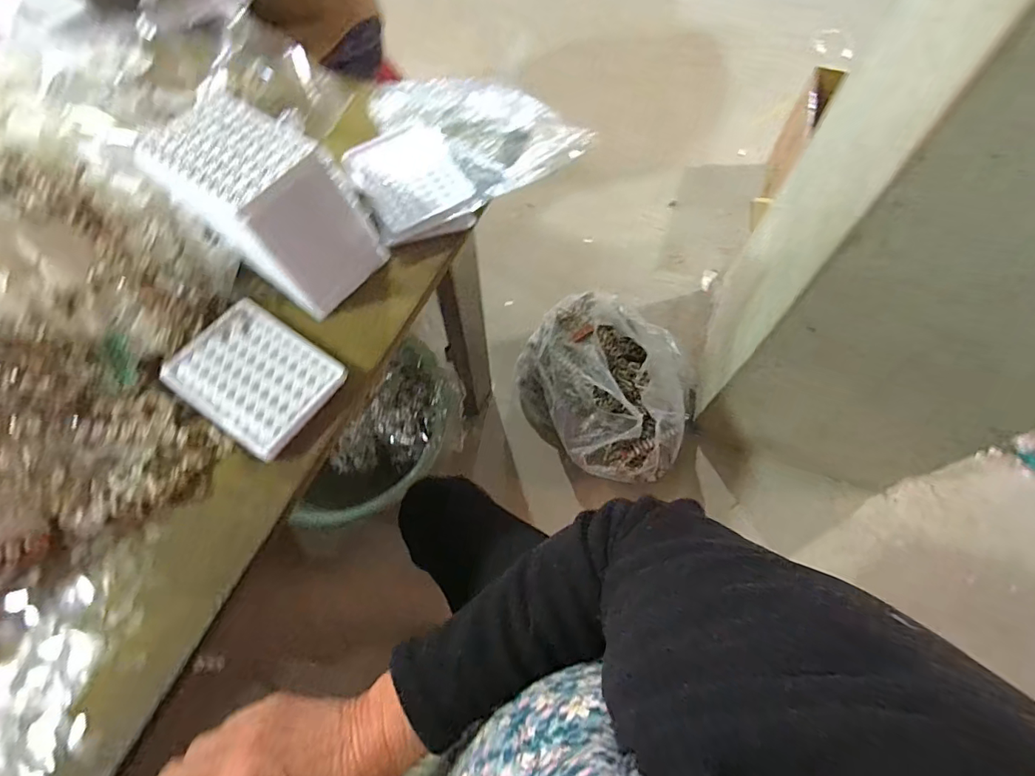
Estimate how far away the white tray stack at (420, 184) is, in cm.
54.0
